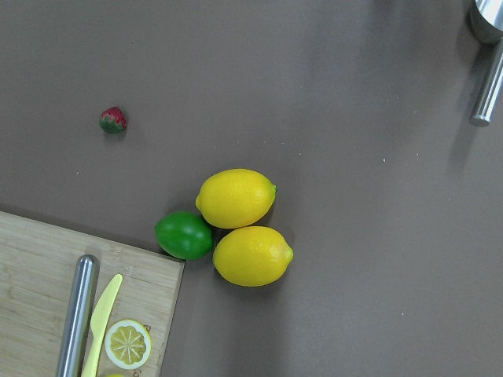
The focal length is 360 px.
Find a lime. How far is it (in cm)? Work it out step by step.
Location: (182, 235)
Edges: (156, 235), (212, 235)
Apparent size = 212 - 156 = 56 px
Physical size ≈ 6.5 cm
Distance = focal length * physical size / apparent size = 360 * 6.5 / 56 = 41.8 cm
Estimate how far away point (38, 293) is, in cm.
46.5
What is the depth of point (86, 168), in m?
0.482
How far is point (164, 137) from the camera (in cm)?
46.7
